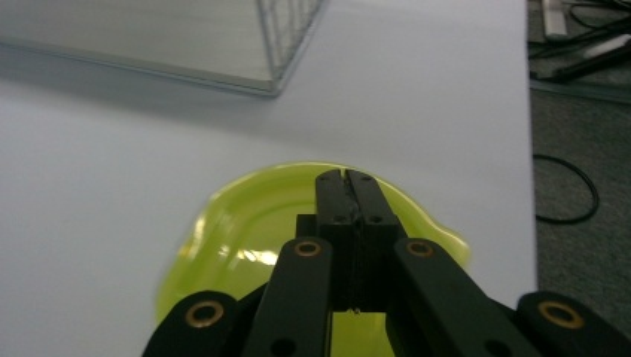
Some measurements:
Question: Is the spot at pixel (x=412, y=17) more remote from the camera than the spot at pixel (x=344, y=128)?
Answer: Yes.

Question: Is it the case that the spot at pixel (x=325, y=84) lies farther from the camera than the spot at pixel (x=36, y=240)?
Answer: Yes.

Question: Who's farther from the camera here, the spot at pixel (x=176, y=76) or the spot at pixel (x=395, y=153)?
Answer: The spot at pixel (x=176, y=76).

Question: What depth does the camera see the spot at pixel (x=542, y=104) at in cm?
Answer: ~106.7 centimeters.

